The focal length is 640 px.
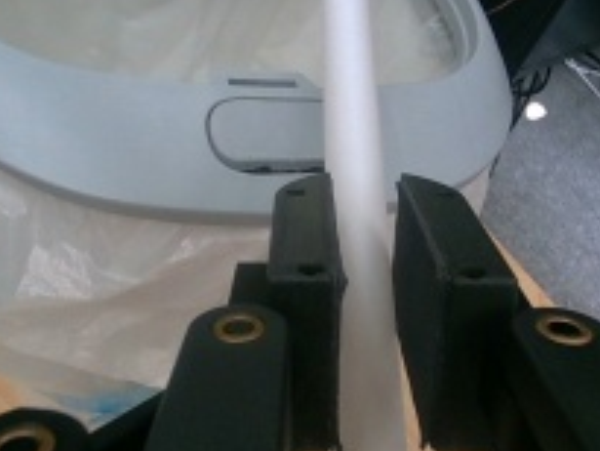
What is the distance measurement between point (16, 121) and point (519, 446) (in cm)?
12.4

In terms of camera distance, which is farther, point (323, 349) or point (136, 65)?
point (136, 65)

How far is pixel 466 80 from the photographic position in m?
0.194

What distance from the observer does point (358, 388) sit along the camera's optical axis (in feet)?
0.314

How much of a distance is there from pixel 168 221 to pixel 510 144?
1.544 m

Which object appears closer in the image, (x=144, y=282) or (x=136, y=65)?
(x=144, y=282)

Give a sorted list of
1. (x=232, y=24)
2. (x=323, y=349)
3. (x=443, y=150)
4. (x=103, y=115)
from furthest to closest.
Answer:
(x=232, y=24), (x=443, y=150), (x=103, y=115), (x=323, y=349)

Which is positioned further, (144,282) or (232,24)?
(232,24)

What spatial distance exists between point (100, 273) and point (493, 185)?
1.407 metres

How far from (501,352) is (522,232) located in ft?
4.614

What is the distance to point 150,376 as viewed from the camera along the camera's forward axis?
0.197m

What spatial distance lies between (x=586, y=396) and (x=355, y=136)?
0.080 m

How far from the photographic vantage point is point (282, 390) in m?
0.063

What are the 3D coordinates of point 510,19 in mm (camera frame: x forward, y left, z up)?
(1524, -512, 502)

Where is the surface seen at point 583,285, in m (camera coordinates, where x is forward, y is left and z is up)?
(1.356, -0.604, -0.127)

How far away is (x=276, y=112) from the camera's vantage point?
0.533ft

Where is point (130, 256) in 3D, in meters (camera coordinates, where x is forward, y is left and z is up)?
(0.154, 0.041, -0.007)

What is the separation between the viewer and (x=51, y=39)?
1.020 ft

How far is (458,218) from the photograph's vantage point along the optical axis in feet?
0.297

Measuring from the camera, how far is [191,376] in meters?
0.065

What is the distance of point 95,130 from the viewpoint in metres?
0.146

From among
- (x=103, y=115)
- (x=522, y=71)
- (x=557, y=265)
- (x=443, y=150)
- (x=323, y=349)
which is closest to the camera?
(x=323, y=349)
